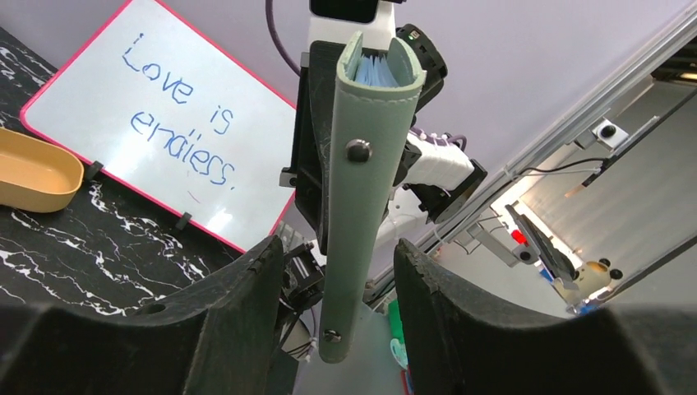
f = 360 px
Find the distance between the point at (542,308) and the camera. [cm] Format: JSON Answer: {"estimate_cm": 260.5}
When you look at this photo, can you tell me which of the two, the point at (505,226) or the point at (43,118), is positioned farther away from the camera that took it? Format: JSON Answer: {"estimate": "point at (505,226)"}
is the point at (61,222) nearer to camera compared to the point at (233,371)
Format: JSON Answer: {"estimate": false}
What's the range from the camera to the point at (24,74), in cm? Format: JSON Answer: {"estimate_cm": 61.9}
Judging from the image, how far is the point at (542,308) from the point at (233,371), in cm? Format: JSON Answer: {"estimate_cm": 304.0}
